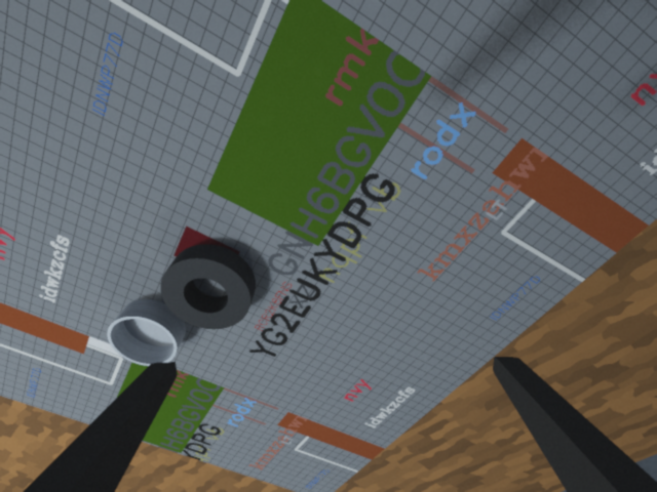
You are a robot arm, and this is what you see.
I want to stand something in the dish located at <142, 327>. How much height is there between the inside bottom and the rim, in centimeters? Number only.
1.9
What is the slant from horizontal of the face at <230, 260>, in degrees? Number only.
90
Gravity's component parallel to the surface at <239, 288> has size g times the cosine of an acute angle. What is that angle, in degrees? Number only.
89
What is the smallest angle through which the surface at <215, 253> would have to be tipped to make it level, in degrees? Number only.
90
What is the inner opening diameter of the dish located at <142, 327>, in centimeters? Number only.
4.9
